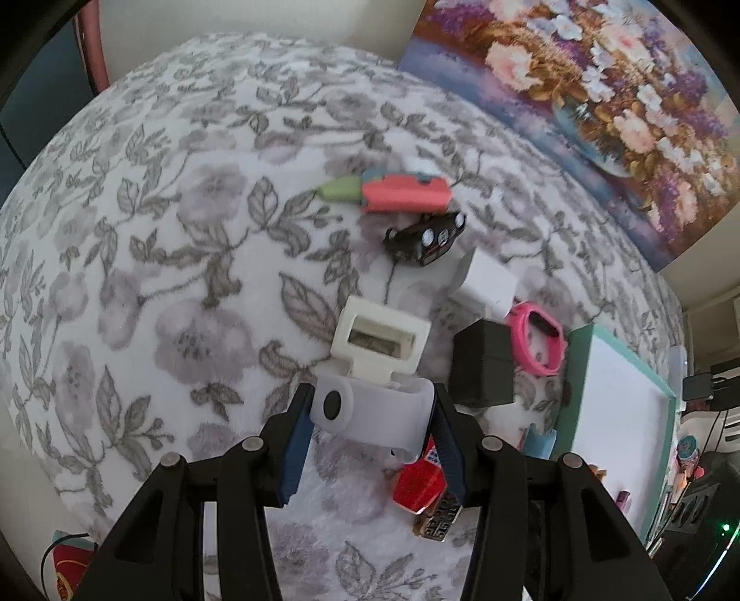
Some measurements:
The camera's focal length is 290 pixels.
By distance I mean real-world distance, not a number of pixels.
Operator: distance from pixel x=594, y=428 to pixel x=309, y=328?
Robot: 279 millimeters
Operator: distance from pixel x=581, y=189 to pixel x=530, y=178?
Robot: 135 millimeters
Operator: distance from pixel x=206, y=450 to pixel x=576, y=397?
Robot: 270 millimeters
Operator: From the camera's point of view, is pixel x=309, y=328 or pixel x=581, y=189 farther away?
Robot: Pixel x=581, y=189
